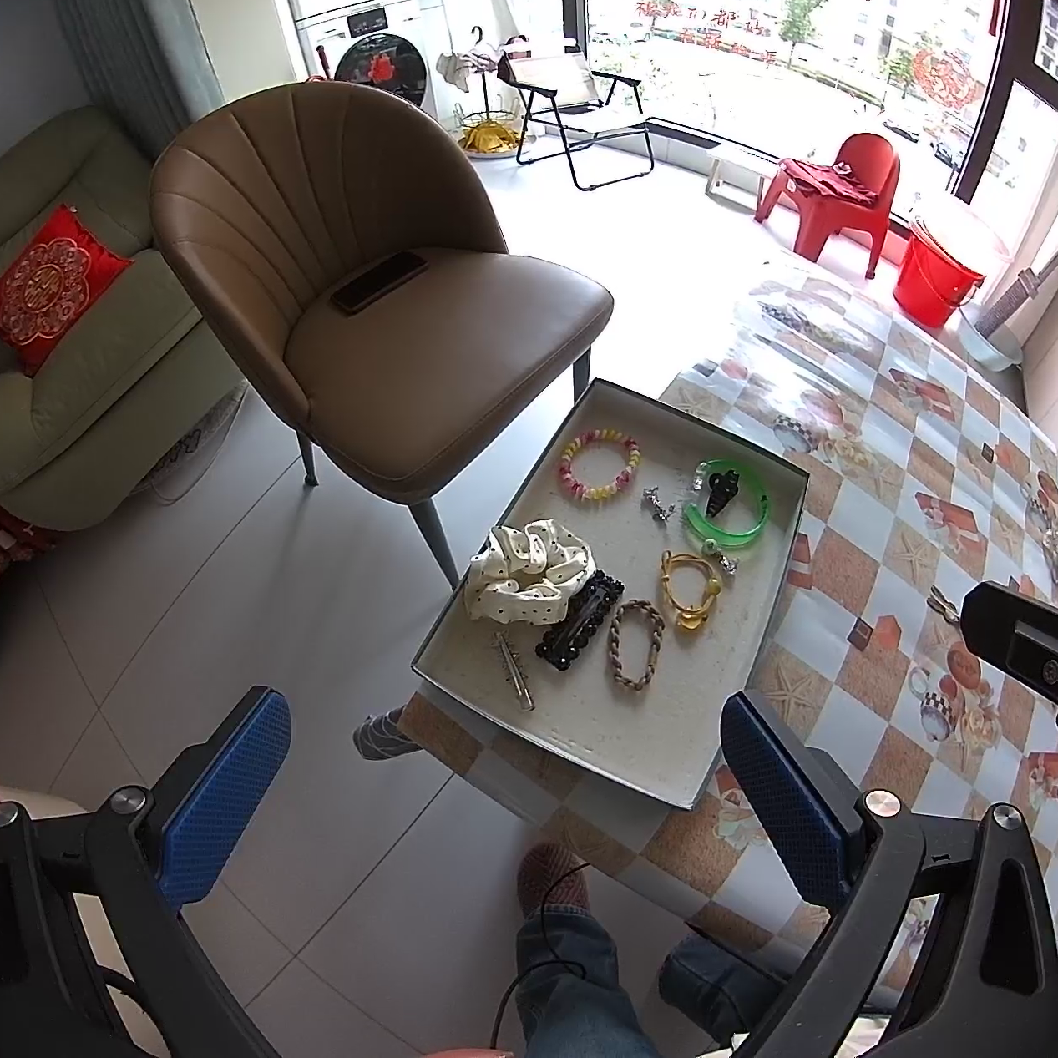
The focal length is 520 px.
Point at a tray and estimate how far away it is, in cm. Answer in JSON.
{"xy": [656, 739], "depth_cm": 32.8}
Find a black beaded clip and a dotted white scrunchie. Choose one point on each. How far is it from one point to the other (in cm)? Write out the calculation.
Black beaded clip: at (569, 637), depth ≈ 35.6 cm
Dotted white scrunchie: at (545, 550), depth ≈ 36.8 cm
Offset across the image ≈ 6.3 cm
Depth offset = 36.8 - 35.6 = 1.2 cm
Distance = sqrt(offset across the image^2 + depth offset^2) = sqrt(6.3^2 + 1.2^2) = 6.4 cm
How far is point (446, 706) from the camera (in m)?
0.351
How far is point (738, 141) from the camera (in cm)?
156.2
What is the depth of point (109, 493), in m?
0.988
